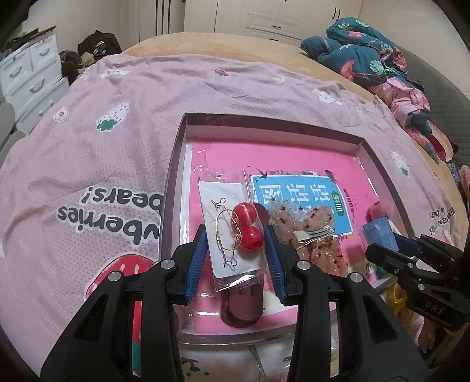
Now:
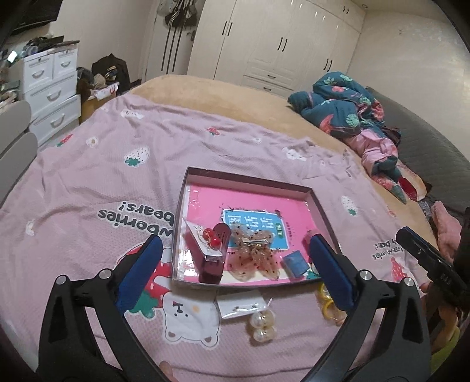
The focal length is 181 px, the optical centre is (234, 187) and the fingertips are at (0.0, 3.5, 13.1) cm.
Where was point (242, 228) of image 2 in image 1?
[288, 208]
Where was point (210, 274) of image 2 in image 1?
[238, 318]
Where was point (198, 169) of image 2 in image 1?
[202, 115]
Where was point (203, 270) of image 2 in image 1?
[226, 306]
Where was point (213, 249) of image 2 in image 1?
[246, 257]
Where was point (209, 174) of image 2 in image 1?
[220, 121]
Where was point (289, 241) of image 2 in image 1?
[352, 219]
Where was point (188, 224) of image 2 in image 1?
[194, 211]
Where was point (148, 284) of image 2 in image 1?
[134, 333]
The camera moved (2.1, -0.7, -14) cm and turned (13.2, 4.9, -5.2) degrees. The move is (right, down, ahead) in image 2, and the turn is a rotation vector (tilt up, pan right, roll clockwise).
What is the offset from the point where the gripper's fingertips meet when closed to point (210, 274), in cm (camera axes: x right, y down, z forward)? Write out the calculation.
Match in image 1: (238, 318)
Lens distortion: significant, but it mostly cancels in the depth
Without the rotation = (238, 318) rotated by (-13.2, -4.9, 5.2) degrees = (205, 396)
Shift in y = 396 - 274 = 122 px
Pixels from centre = 396 - 187 = 209 px
Depth = (focal length * move down - pixels from centre * move ahead) / shift = (181 * (-0.7) - 209 * (-14)) / 122 = (-126.7 - (-2926)) / 122 = 2799.3 / 122 = 22.9 cm
Right of the camera ~ -3.4 cm
Down from the camera ~ 12.0 cm
Offset = (right, down, depth) - fingertips = (-3.4, 12.0, 22.9) - (0.0, 3.5, 13.1) = (-3.4, 8.5, 9.8) cm
Would closing now pinch that exact spot? no
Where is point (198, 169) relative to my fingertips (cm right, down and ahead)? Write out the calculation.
Match in image 1: (202, 115)
Lens distortion: too large to triangulate
Depth by eye ~ 35.7 cm
Right of the camera ~ -7.3 cm
Down from the camera ~ -3.6 cm
Offset = (right, down, depth) - fingertips = (-7.3, -3.6, 35.7) - (0.0, 3.5, 13.1) = (-7.3, -7.1, 22.6) cm
Would closing now pinch that exact spot? no
